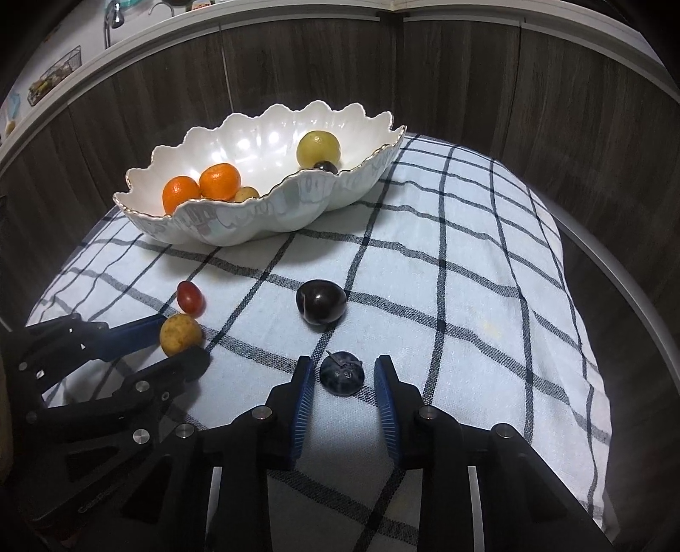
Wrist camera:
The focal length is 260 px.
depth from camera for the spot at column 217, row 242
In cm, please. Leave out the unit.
15.8
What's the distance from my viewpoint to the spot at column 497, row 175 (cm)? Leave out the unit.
26.0
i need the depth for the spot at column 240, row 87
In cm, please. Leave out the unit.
41.9
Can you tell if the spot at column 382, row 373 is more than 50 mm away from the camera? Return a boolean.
true
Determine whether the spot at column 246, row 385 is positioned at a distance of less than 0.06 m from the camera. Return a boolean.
false
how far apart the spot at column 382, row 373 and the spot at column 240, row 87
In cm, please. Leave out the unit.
63.6
